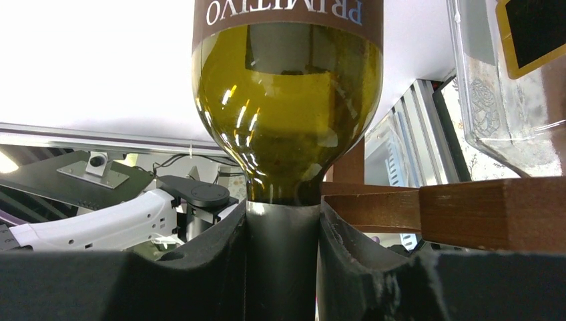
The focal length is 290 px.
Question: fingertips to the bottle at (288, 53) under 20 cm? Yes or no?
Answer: Yes

